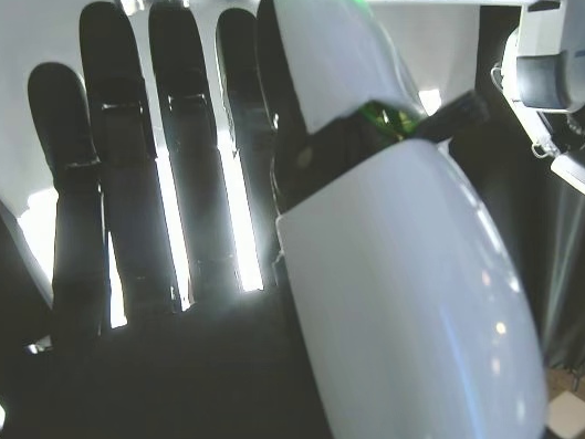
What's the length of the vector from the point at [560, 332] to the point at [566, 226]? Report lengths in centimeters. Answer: 27.5
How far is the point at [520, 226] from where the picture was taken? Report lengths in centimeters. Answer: 64.5
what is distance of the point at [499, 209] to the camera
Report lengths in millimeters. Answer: 645
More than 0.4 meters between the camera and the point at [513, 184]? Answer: Yep
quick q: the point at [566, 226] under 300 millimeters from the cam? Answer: Nope
